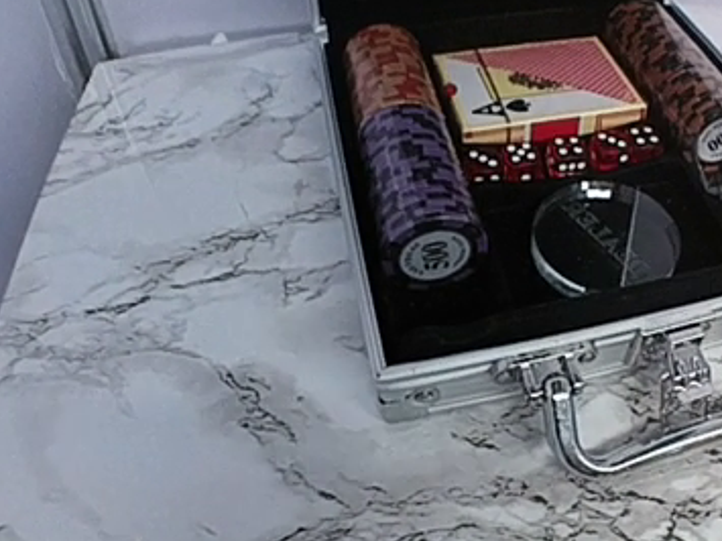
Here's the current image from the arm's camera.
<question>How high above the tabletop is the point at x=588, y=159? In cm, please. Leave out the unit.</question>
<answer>1.6</answer>
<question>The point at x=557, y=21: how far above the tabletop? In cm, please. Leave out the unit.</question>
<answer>3.4</answer>
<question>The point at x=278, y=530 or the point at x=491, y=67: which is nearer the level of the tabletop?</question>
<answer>point at x=278, y=530</answer>
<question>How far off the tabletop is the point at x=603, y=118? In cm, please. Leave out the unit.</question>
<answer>2.2</answer>
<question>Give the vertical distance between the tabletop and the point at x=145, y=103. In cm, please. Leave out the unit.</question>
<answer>0.0</answer>
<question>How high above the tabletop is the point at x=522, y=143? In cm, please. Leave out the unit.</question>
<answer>2.2</answer>
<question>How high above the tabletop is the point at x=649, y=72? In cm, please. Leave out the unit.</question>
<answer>3.3</answer>
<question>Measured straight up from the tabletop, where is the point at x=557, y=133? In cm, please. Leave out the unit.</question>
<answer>1.8</answer>
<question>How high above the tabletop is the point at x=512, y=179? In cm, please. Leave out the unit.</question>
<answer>1.5</answer>
